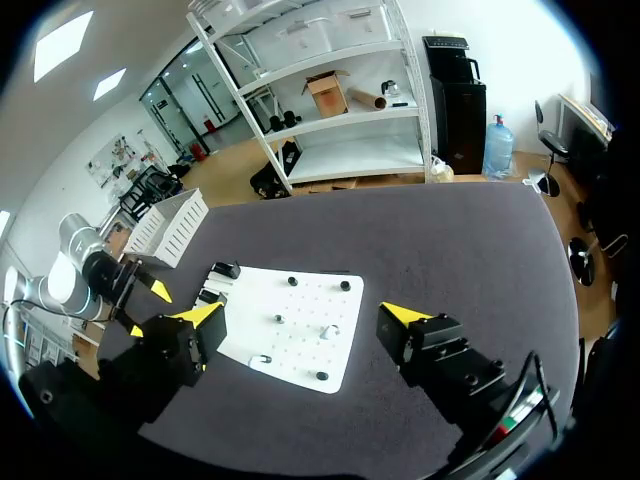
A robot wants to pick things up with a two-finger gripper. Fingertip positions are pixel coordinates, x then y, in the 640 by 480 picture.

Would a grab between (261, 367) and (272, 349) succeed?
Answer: Yes

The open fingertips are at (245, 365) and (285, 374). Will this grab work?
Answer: No

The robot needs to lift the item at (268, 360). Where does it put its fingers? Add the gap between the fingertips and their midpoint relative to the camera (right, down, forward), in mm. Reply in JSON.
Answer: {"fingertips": [[262, 368], [270, 348]], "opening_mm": 31, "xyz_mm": [-55, 167, 242]}

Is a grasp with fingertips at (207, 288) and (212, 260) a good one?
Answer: No

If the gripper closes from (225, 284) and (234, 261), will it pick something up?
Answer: Yes

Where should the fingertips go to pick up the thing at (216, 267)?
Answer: [[221, 287], [230, 257]]

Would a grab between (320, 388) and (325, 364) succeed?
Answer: Yes

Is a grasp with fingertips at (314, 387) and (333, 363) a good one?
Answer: Yes

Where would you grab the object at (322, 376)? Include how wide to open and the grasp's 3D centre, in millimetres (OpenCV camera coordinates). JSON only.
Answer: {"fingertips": [[321, 388], [324, 363]], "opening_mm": 32, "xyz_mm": [18, 167, 205]}

